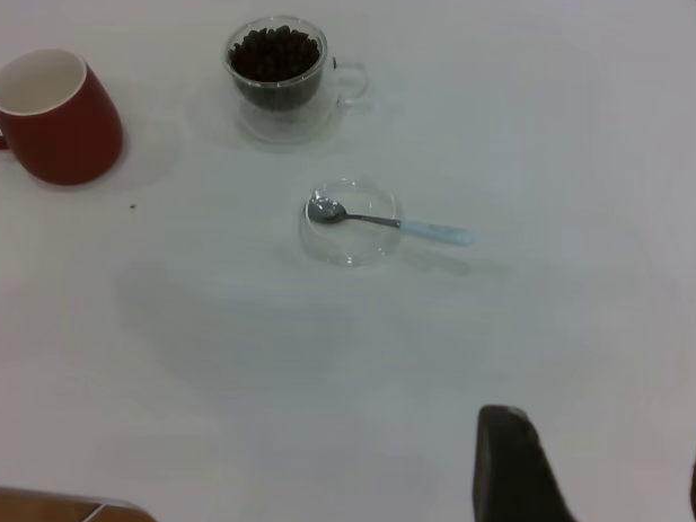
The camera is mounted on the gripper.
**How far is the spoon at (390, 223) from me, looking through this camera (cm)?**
56.7 centimeters

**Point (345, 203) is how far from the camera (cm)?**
58.0 centimeters

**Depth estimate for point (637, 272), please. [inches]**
21.1 inches

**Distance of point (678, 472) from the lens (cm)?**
45.6 centimeters

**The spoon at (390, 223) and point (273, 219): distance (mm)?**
98 millimeters

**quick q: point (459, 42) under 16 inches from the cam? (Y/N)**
N

